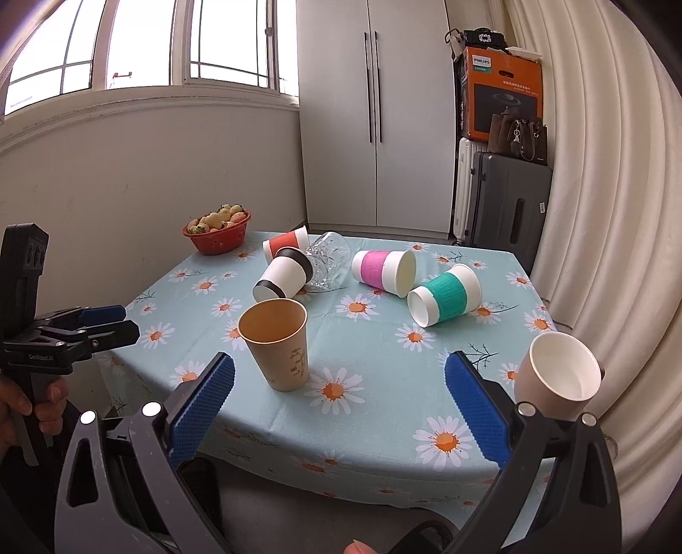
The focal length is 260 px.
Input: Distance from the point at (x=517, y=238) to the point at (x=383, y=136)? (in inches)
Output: Approximately 39.1 inches.
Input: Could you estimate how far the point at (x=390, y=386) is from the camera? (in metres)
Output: It's 0.275 metres away.
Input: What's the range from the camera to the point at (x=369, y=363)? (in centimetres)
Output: Its depth is about 30.7 centimetres.
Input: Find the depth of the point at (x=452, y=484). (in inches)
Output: Somewhere near 7.3 inches.
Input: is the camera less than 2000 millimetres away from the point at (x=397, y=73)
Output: yes
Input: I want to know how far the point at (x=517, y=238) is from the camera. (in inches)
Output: Maybe 40.6 inches.
